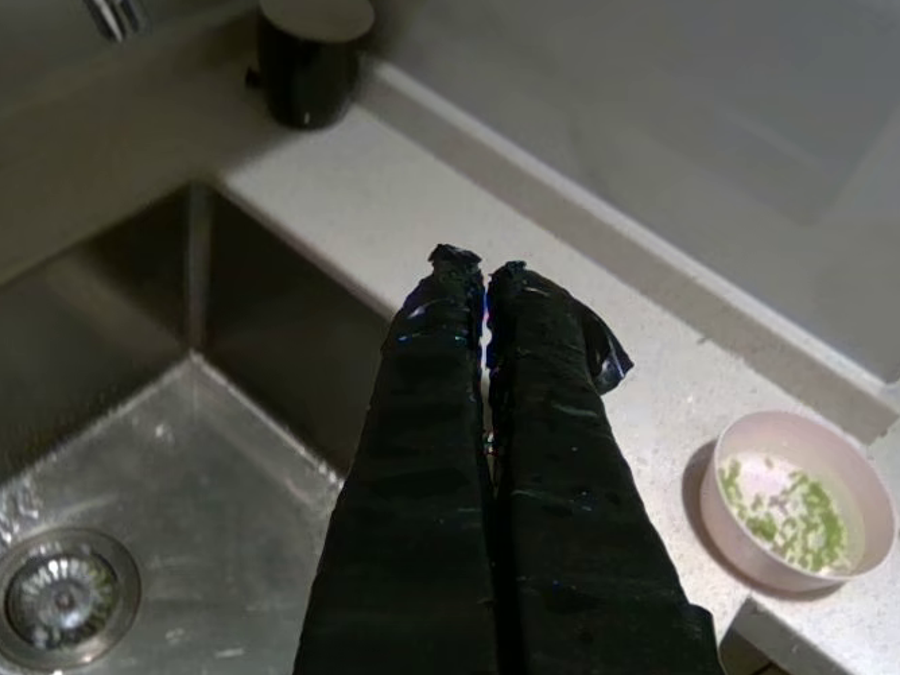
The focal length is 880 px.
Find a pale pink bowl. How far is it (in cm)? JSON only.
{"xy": [783, 434], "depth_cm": 59.8}
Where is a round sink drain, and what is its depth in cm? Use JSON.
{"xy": [63, 580], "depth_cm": 69.7}
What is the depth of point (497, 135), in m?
0.72
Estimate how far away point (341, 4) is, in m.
0.69
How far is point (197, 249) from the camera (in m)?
0.75
